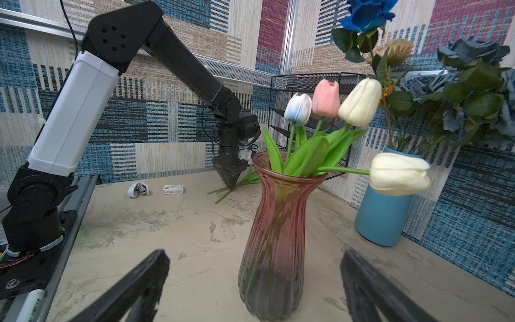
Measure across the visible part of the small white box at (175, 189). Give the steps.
Real size ≈ 5.9 cm
Edges: (163, 189), (183, 189)
Apparent size = 183 − 163 = 20 px
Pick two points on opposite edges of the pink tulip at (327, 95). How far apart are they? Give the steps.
Real size ≈ 4.1 cm
Edges: (323, 115), (330, 82)
Apparent size = √((330 − 323)² + (115 − 82)²) = 34 px
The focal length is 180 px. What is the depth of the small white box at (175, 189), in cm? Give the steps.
Depth = focal length × real size / apparent size = 180 × 5.9 / 20 = 53.1 cm
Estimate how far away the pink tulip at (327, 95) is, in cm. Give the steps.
Depth = focal length × real size / apparent size = 180 × 4.1 / 34 = 21.7 cm
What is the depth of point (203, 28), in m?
0.662
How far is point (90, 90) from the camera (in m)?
0.288
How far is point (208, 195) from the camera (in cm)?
57.4
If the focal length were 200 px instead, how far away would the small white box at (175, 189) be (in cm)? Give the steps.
Depth = focal length × real size / apparent size = 200 × 5.9 / 20 = 59.0 cm
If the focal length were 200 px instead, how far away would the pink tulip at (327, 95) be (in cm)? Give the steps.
Depth = focal length × real size / apparent size = 200 × 4.1 / 34 = 24.1 cm
